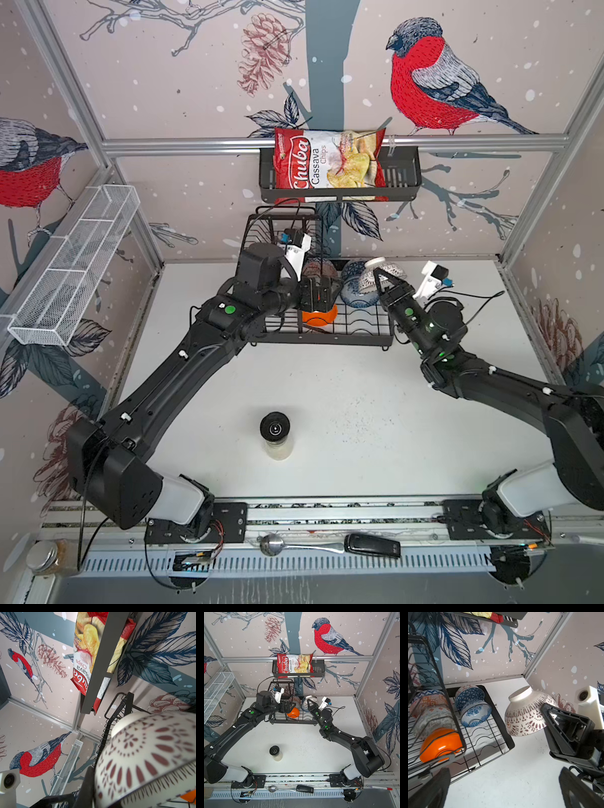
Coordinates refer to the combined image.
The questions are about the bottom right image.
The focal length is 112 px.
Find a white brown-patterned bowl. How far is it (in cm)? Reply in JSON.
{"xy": [522, 714], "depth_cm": 18.9}
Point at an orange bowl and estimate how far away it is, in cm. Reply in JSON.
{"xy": [440, 744], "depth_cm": 28.5}
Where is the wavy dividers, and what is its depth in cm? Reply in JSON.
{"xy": [483, 737], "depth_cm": 42.4}
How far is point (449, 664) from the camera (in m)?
0.477
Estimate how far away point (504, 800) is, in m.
0.358
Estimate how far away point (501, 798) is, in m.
0.358
